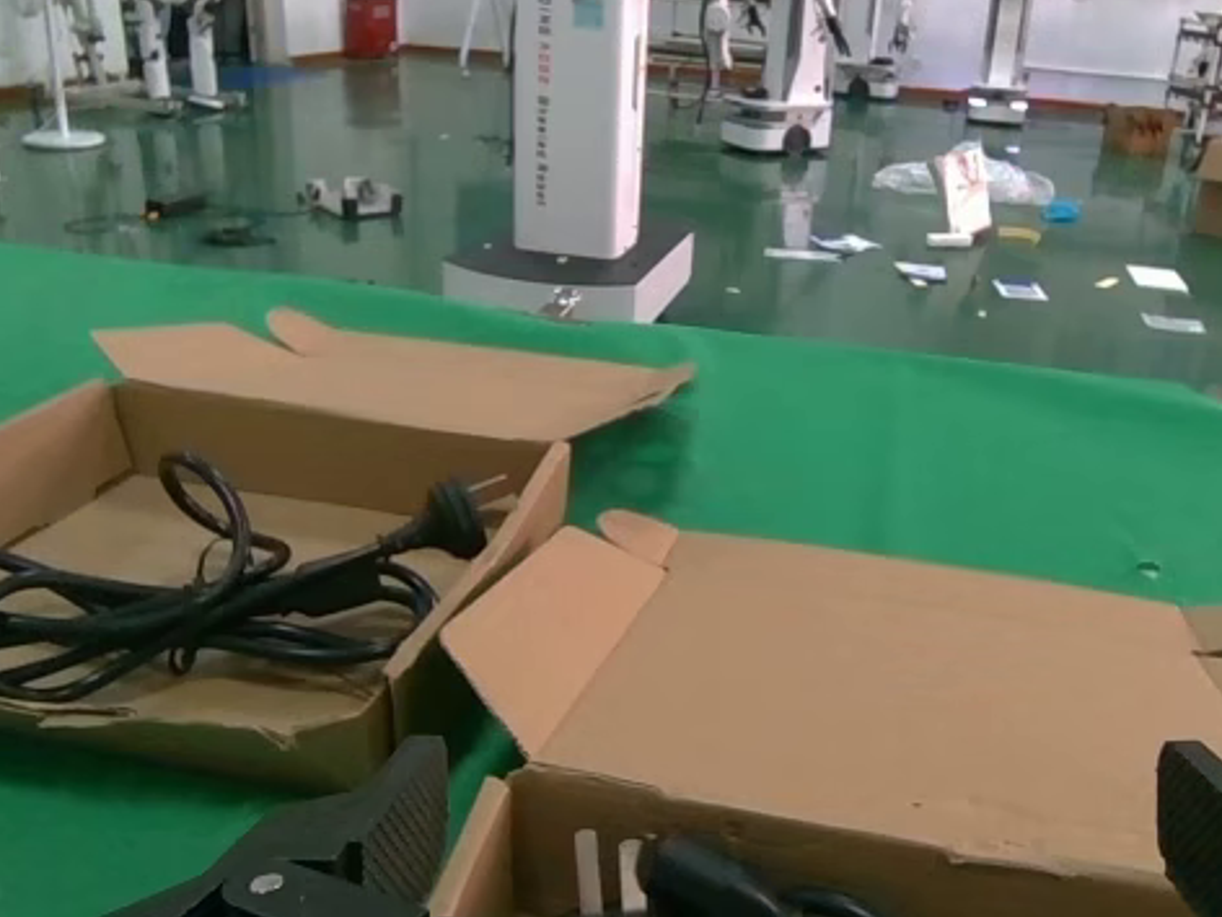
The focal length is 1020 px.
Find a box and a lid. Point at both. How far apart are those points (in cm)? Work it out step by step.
Box: pixel (332, 426), depth: about 50.7 cm
Lid: pixel (475, 389), depth: about 60.0 cm
Offset across the image: about 5.1 cm
Depth offset = 60.0 - 50.7 = 9.3 cm
Distance = sqrt(offset across the image^2 + depth offset^2) = sqrt(5.1^2 + 9.3^2) = 10.6 cm
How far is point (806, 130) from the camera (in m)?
5.429
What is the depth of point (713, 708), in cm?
33.7
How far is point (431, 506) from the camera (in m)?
0.417
